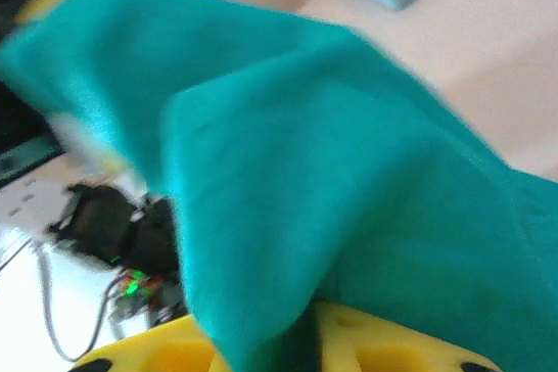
(1) For alignment with the t-shirt at pixel (362, 152), would you move the gripper left or right?
Solution: Right.
(2) What's the distance from my viewpoint to the t-shirt at pixel (362, 152)? A rough figure will do.
Solution: 3 in.
